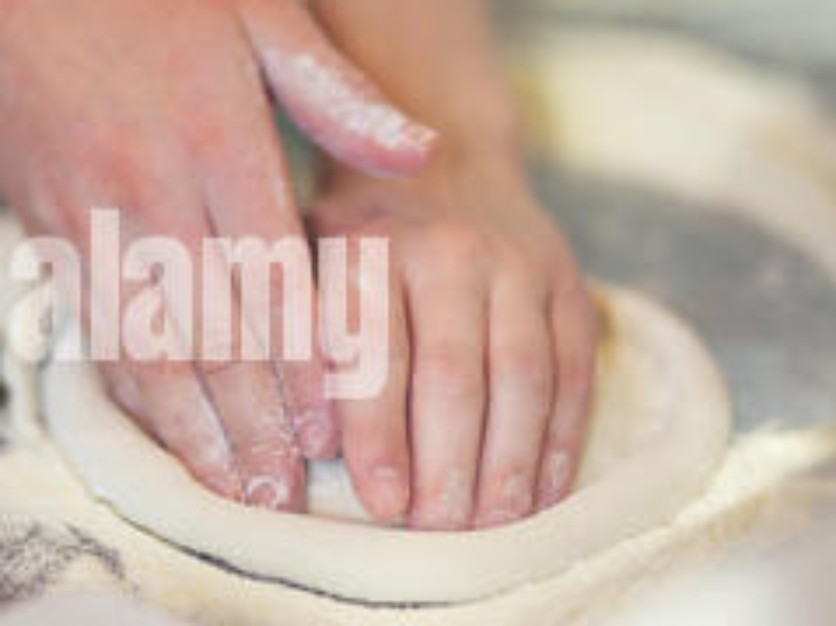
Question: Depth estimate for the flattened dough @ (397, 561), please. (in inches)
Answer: 28.5 inches, roughly.

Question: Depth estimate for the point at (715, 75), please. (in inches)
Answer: 38.9 inches, roughly.

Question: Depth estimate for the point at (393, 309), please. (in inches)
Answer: 29.7 inches, roughly.

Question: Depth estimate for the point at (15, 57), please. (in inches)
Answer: 30.4 inches, roughly.

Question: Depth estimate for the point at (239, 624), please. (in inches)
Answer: 28.1 inches, roughly.

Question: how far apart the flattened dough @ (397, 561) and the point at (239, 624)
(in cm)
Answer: The distance is about 4.9 centimetres.

